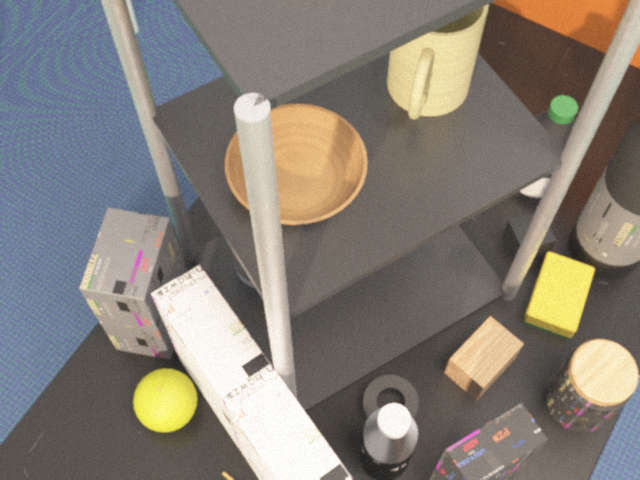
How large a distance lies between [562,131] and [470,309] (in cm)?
23.1

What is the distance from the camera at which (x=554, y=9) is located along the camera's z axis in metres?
1.188

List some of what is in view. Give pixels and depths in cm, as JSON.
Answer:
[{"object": "bottle", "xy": [388, 443], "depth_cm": 81.2}, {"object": "mug", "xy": [440, 66], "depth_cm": 72.4}]

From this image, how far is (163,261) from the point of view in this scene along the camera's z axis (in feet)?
2.906

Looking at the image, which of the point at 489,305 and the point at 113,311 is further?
the point at 489,305

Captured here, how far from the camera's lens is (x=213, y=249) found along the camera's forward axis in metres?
1.048

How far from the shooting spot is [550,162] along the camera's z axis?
763 millimetres

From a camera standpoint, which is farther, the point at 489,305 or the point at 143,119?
the point at 489,305

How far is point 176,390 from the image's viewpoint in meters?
0.913

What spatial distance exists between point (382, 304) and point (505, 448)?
0.286m

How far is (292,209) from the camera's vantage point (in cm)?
73.7

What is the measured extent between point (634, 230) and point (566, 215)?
0.156 meters

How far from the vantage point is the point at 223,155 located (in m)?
0.768

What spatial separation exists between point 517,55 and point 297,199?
0.588 metres

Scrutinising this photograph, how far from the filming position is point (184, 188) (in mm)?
1883

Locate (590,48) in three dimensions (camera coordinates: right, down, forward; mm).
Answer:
(381, -269, 1203)

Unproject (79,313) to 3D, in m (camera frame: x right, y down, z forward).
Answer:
(-0.491, 0.150, 1.746)

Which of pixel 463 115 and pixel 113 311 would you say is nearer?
pixel 463 115
